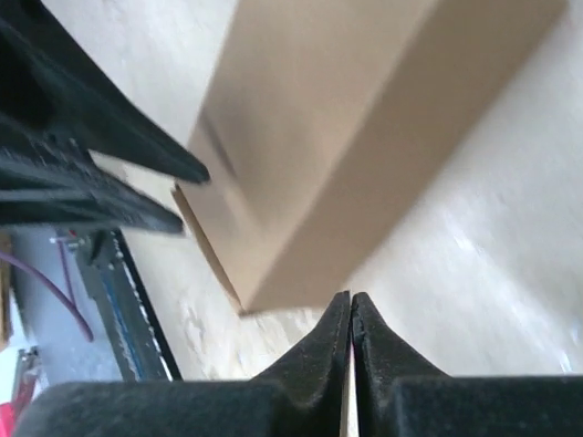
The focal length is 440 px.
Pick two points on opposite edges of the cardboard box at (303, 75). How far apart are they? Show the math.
Real size ≈ 10.8 cm
Edges: (234, 21), (432, 176)
Apparent size = √((432 − 234)² + (176 − 21)²) = 251 px
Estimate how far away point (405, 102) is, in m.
0.146
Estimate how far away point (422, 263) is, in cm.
19.8
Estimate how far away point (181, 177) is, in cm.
18.8
